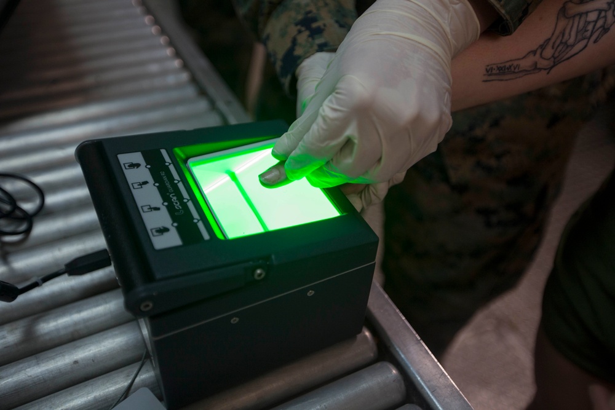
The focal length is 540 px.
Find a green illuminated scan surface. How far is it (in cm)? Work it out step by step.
Location: (252, 197)
Opposite edges: (188, 166), (337, 215)
Apparent size = √((337 − 188)² + (215 − 166)²) = 157 px
Actual size ≈ 10.0 cm
Distance from the camera = focal length × actual size ÷ apparent size = 540 × 10.0 ÷ 157 = 34.4 cm
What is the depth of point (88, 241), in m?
0.39
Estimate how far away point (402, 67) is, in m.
0.35
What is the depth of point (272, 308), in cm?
30.6
